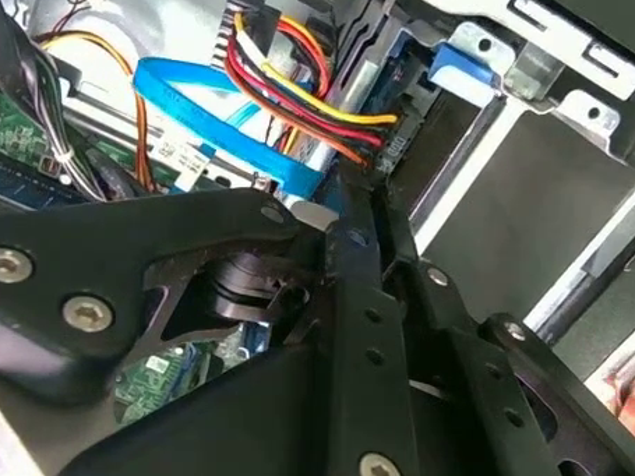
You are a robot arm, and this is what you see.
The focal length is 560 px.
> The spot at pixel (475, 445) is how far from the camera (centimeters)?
The depth is 7.9 cm.
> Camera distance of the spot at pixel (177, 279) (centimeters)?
About 9.4 cm from the camera.
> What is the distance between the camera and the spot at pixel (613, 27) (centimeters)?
12.1 cm.
